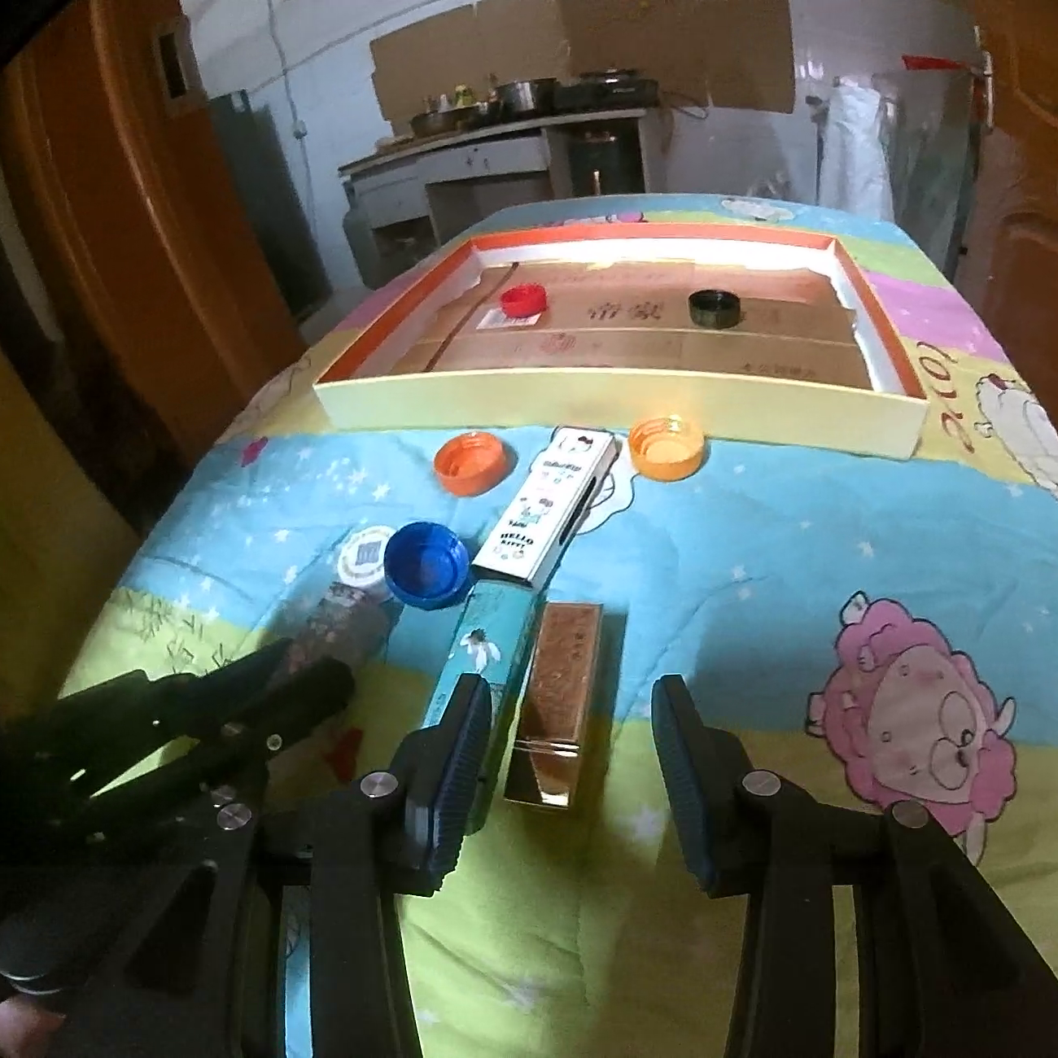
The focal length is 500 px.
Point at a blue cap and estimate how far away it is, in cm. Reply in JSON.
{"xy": [428, 563], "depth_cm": 17.4}
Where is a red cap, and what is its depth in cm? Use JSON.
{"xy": [527, 299], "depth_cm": 29.0}
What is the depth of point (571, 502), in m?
0.182
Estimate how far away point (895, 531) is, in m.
0.164
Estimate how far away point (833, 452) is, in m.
0.193
